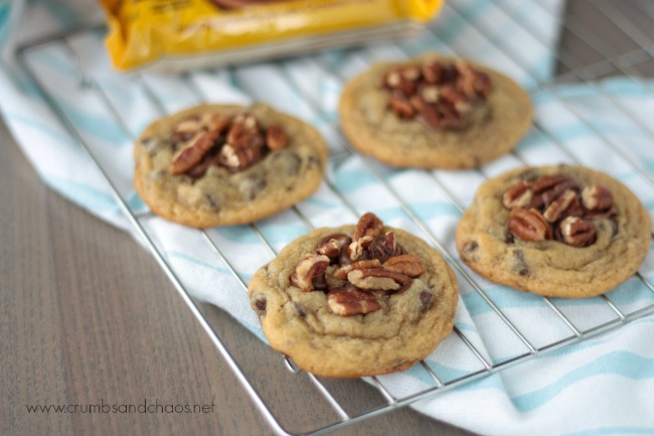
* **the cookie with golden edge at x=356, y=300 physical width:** 0.083 m
